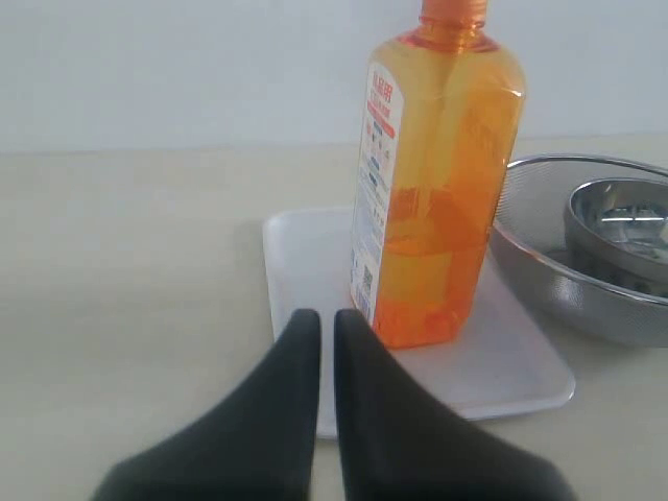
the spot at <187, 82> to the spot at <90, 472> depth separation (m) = 0.32
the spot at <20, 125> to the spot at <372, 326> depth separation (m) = 0.25
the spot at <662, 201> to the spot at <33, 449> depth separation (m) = 0.15
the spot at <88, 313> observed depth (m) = 0.40
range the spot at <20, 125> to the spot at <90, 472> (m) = 0.48
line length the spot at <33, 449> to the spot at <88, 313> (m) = 0.12
